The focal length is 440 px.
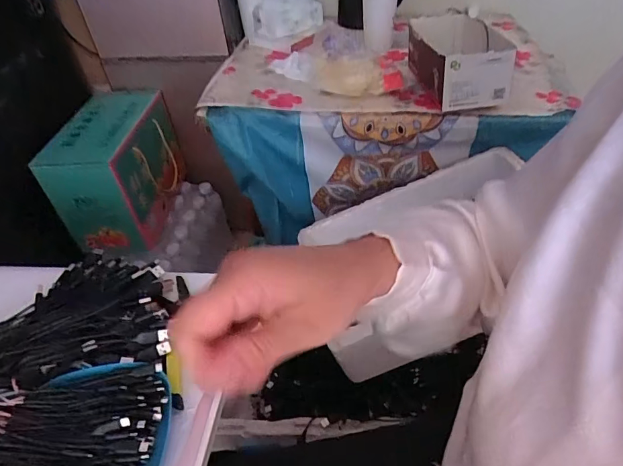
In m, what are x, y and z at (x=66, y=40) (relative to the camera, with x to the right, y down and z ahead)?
(-0.551, -0.435, 1.035)

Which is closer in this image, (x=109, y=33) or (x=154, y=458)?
(x=154, y=458)

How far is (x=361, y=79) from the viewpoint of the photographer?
2.627 ft

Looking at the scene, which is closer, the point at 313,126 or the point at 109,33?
the point at 313,126

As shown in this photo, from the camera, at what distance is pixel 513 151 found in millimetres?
774

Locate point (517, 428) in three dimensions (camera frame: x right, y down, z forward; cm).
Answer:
(11.7, 11.1, 24.1)

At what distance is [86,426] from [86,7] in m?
0.89

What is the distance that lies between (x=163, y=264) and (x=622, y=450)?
94.8 centimetres

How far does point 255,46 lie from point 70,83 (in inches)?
16.38

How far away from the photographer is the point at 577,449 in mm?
205

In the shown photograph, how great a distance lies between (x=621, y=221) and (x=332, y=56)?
28.68 inches

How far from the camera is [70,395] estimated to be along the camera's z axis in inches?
16.13

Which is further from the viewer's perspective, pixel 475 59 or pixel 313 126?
pixel 313 126

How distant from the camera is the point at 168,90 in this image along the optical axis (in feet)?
3.55

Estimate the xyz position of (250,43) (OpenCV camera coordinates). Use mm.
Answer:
(-144, -456, 1072)

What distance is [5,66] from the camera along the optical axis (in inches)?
34.77

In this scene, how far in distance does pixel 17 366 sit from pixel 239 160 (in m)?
0.51

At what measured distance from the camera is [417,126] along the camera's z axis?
0.78 m

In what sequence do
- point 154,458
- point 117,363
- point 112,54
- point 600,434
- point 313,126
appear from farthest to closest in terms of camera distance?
point 112,54 → point 313,126 → point 117,363 → point 154,458 → point 600,434

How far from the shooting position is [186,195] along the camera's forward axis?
1123 millimetres

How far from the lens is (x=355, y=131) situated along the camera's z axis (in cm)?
79.4

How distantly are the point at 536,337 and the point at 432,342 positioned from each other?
0.14 metres

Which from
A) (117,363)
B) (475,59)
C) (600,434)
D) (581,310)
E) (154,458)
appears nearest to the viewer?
(600,434)
